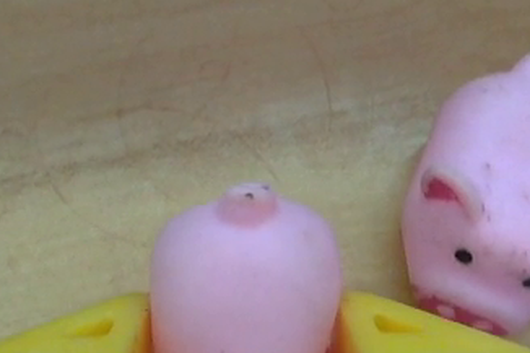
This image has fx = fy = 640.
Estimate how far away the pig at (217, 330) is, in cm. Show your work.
True size ~ 2.4 cm
Edges: (152, 330), (334, 330)
Apparent size = 334 - 152 = 182 px
Distance from the camera = focal length * true size / apparent size = 640 * 2.4 / 182 = 8.4 cm
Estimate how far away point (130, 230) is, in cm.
12.7
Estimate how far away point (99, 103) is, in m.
0.141
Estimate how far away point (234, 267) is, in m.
0.080
